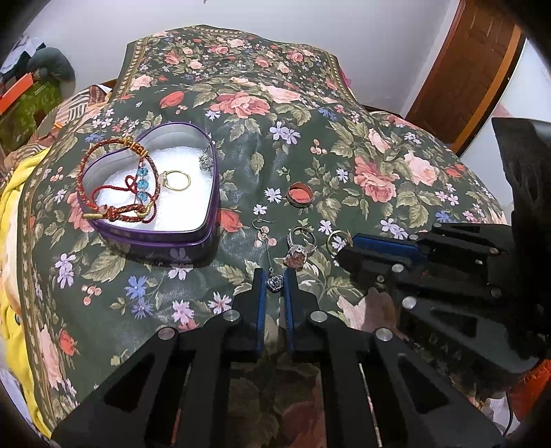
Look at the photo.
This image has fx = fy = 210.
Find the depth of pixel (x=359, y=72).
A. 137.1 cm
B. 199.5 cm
A.
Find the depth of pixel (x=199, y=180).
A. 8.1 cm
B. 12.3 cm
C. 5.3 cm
B.
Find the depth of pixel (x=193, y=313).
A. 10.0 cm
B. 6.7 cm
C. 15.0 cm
A.
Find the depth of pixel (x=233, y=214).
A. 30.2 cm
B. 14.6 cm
B.
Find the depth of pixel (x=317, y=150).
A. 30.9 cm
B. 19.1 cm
B.
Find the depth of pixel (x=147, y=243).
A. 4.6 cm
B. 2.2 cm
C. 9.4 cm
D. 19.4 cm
C.
